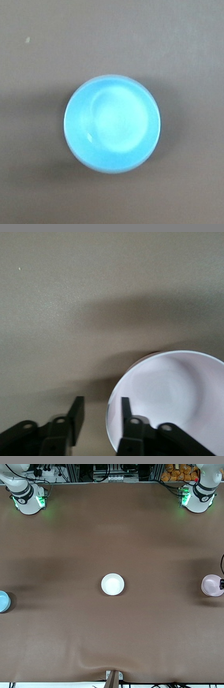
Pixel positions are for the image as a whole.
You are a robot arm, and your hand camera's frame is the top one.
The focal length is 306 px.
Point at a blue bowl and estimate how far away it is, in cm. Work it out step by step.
Location: (111, 123)
Edges: (112, 75), (112, 173)
Size in the image = 173 - 75 = 98 px
True size ≈ 12.6 cm
Depth = focal length × true size / size in the image = 306 × 12.6 / 98 = 39.3 cm
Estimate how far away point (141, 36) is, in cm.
39.7
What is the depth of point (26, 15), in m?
0.396
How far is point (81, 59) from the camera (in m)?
0.407
